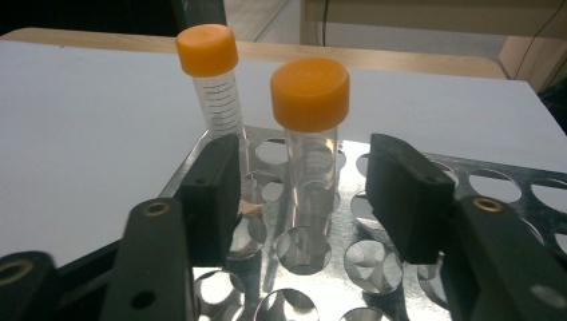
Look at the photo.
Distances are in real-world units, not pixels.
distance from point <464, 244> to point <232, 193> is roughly 0.061 m
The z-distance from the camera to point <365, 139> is 0.251 m.
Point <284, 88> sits 0.073 m from the camera.
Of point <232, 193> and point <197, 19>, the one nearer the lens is point <232, 193>.
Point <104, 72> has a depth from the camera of 0.357 m.
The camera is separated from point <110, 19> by 1.236 m.
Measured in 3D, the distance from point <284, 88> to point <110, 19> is 1.499 m.
